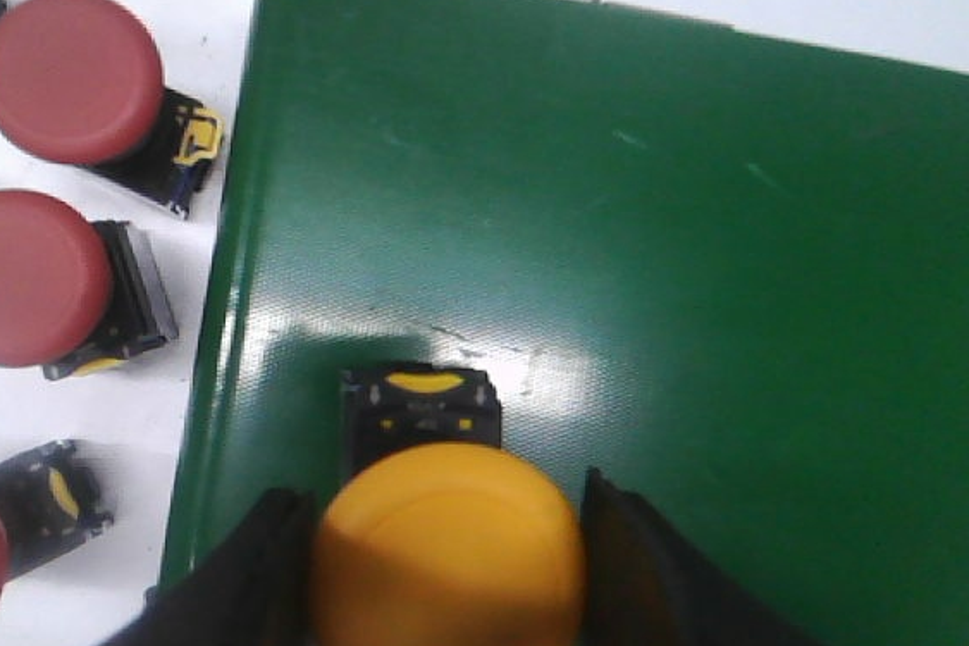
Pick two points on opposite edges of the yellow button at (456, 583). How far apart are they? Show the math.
True span: about 3.8 cm
Edges: (312, 583), (584, 583)
Span in the image = 584 - 312 = 272 px
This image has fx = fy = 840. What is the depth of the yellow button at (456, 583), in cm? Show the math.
Distance = focal length * true span / span in the image = 840 * 3.8 / 272 = 11.7 cm
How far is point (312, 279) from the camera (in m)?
0.19
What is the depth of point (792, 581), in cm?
19.8
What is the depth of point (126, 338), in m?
0.22
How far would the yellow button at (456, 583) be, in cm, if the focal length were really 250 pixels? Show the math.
Distance = focal length * true span / span in the image = 250 * 3.8 / 272 = 3.5 cm
